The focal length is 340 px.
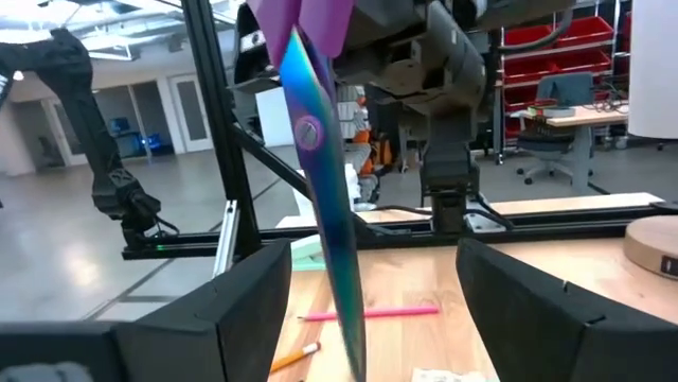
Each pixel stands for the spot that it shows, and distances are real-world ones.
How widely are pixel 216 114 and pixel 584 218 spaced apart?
0.62m

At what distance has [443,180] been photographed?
52.6 centimetres

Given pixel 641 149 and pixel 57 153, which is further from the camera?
pixel 57 153

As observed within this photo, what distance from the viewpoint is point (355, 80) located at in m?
0.19

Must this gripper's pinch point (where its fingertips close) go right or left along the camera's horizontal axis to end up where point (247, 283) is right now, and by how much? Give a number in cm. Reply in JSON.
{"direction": "left", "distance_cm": 3.1}

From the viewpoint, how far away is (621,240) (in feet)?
1.63

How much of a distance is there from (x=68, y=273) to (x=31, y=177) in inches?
124.55

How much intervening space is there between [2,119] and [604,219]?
6266 mm

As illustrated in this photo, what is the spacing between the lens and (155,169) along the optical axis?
16.487 feet

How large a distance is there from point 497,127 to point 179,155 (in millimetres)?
4480

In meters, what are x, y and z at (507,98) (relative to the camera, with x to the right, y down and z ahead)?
(1.846, -1.045, 3.765)

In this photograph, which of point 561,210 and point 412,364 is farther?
point 561,210

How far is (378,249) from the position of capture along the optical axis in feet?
1.89

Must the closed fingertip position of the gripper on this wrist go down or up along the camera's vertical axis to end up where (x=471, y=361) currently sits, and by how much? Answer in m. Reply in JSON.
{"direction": "down", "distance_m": 0.143}

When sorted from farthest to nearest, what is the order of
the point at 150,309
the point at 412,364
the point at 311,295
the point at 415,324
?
the point at 150,309 → the point at 311,295 → the point at 415,324 → the point at 412,364

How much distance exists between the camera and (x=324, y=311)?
1.422ft

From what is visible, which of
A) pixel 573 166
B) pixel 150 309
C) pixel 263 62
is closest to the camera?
pixel 263 62

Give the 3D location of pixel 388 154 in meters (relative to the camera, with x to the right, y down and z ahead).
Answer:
(0.539, -0.437, 3.902)

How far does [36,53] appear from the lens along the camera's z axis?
1.776 feet

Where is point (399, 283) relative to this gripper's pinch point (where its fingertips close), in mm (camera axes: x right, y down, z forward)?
(71, 106, 362)

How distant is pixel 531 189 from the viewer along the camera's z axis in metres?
2.99

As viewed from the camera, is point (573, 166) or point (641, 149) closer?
point (573, 166)

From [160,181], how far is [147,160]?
49.8 cm

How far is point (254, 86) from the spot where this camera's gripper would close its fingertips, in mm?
147

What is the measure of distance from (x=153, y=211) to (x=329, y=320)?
453 mm

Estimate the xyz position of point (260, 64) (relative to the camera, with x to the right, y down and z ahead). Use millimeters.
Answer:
(-50, -80, 212)

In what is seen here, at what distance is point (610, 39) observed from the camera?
3641mm
